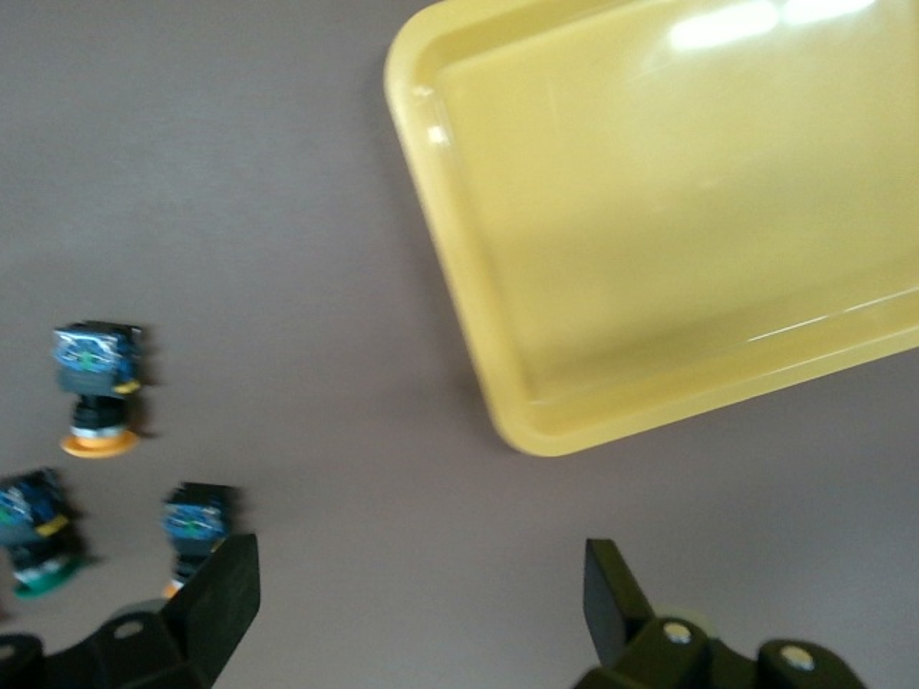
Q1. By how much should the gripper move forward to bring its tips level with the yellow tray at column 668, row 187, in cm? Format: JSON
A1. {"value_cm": 18.9}

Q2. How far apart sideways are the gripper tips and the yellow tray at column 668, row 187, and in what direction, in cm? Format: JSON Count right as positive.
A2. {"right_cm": 13.8}

